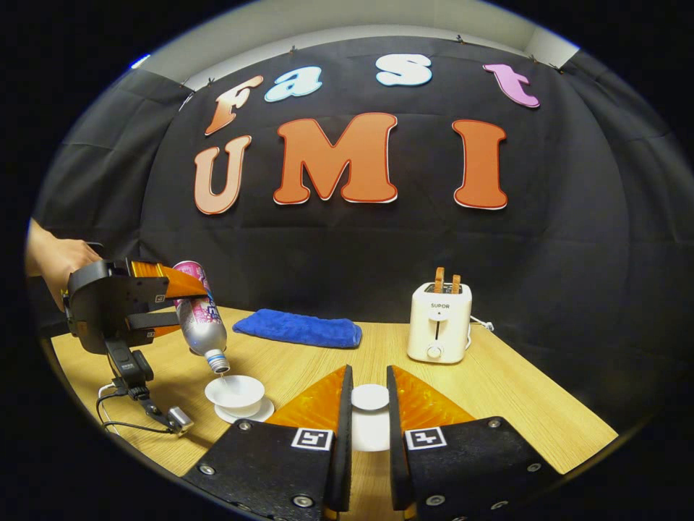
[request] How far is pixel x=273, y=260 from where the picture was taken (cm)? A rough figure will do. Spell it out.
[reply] Sixty-three centimetres
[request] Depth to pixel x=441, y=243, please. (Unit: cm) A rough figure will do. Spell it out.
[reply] Fifty-one centimetres
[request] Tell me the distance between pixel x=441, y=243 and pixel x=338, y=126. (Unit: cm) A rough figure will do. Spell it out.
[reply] Forty-four centimetres
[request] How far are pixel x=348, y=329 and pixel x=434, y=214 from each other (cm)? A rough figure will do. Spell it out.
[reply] Thirty-seven centimetres
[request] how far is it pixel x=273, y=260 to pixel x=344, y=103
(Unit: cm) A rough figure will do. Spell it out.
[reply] Fifty-five centimetres
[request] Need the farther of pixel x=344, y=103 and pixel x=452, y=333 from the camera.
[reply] Pixel x=344, y=103
